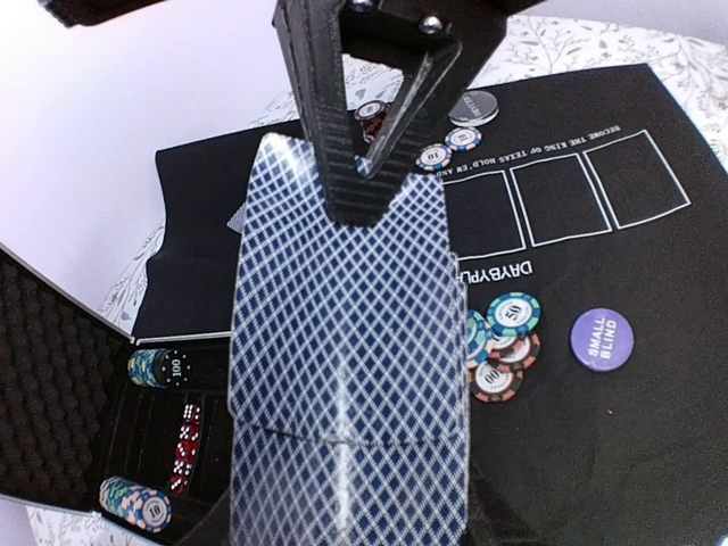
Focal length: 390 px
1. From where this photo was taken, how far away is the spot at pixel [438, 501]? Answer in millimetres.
66 mm
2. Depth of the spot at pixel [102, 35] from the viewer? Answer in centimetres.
40 cm
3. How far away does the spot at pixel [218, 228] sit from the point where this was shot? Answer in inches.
19 in
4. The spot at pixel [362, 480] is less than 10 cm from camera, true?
yes
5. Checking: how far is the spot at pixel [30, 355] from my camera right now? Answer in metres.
0.26 m
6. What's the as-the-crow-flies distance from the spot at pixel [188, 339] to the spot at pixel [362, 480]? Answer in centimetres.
33 cm
